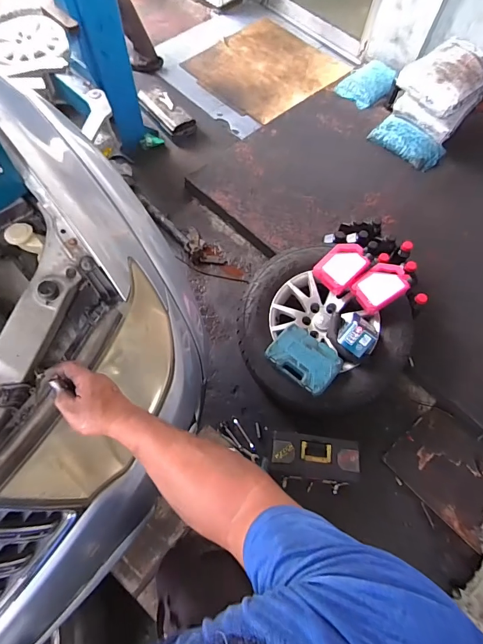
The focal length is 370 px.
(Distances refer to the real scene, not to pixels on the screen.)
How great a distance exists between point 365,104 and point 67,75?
1778mm

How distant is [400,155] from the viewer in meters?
2.226

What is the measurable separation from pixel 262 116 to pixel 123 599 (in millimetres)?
2586

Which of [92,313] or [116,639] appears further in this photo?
[116,639]

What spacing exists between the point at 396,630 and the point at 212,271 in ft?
6.103

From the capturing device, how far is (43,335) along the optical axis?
1.968 feet

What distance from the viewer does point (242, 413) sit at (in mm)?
1715

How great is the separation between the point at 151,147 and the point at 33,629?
2.265 metres

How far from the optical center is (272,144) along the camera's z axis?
220.2cm

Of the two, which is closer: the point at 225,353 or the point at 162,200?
the point at 225,353

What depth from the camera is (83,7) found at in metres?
1.615

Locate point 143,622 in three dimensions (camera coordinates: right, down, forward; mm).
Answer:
(-294, 900, 1118)

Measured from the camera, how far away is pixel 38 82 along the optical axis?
6.635 feet

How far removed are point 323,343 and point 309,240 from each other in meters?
0.766

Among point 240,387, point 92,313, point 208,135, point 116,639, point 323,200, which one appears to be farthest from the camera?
point 208,135

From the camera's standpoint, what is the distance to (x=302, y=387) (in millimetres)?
1445

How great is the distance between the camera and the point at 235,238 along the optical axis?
210.2 centimetres

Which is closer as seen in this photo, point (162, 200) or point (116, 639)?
point (116, 639)

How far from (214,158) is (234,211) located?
1.552ft

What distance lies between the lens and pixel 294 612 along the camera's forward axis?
24.9cm

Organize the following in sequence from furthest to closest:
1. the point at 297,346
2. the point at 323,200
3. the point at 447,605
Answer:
the point at 323,200 → the point at 297,346 → the point at 447,605

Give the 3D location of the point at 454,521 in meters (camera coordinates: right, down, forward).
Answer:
(0.877, 0.819, 1.532)

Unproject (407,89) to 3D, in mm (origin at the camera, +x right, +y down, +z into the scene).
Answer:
(961, -1344, 2154)
